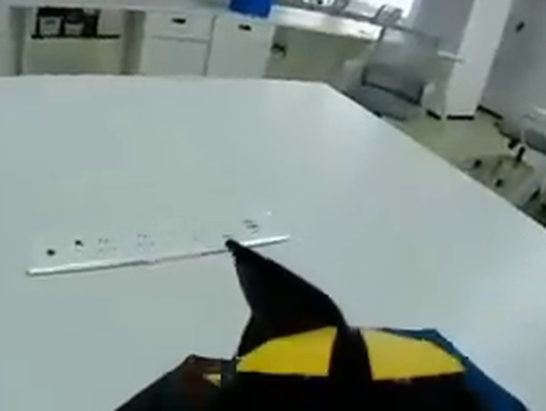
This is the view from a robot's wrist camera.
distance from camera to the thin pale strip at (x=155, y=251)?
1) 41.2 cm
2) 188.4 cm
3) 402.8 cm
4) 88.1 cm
1
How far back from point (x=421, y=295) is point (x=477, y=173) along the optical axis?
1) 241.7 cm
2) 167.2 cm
1
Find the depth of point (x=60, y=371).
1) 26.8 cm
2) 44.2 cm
1
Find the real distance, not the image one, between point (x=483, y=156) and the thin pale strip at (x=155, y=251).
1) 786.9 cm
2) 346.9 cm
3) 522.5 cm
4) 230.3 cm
2
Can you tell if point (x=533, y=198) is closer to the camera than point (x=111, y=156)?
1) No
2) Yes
1
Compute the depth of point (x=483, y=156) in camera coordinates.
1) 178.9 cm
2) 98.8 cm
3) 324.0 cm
3
